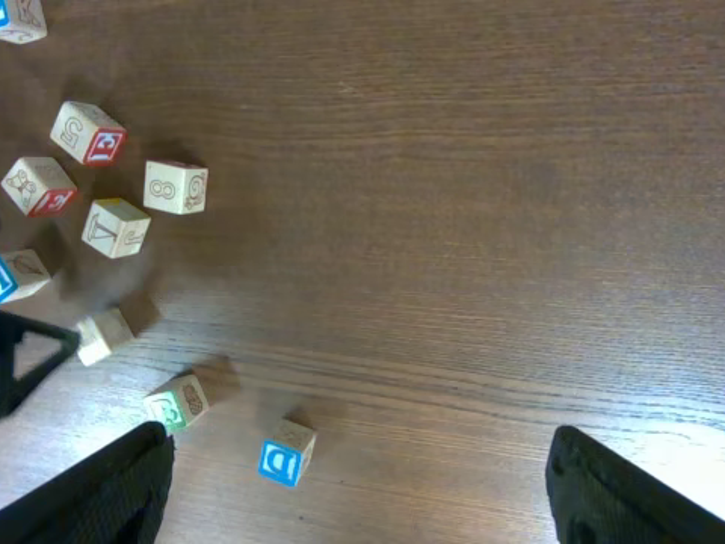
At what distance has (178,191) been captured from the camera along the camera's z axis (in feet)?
1.039

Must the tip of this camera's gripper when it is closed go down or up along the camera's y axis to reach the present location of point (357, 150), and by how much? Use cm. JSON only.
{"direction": "up", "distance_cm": 11.3}

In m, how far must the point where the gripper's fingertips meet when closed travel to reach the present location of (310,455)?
0.289

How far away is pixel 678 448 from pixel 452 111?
25.0 cm

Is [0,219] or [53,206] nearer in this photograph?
[53,206]

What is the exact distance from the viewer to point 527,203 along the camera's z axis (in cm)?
29.7

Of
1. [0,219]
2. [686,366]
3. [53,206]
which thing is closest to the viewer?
[686,366]

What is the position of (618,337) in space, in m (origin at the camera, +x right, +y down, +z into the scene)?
(0.156, 0.040, 0.299)

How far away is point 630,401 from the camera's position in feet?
1.000

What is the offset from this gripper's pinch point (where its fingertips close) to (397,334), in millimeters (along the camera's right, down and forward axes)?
(25, 8, 238)

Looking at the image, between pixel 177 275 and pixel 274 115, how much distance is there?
14.0 centimetres

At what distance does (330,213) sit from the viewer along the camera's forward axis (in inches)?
12.92

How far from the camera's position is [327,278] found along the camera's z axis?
338mm

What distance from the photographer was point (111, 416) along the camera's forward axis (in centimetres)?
41.0

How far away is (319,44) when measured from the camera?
12.14 inches

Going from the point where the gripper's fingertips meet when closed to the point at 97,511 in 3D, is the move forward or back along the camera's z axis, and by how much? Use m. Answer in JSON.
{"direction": "back", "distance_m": 0.026}

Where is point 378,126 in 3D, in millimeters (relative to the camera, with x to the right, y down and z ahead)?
(10, -92, 309)

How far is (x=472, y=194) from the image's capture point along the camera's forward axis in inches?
11.96

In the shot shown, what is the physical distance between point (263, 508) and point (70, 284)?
9.41 inches

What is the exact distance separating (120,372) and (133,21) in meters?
0.267

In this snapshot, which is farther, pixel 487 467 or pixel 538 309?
pixel 487 467

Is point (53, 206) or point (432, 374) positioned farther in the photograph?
point (53, 206)

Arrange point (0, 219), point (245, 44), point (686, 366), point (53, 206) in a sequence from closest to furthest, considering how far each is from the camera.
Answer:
point (686, 366)
point (245, 44)
point (53, 206)
point (0, 219)

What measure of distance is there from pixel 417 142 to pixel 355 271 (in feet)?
0.304

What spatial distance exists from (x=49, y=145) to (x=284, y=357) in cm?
24.5

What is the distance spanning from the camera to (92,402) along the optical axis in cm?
41.2

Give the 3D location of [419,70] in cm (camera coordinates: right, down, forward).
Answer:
(3.4, -12.3, 29.7)
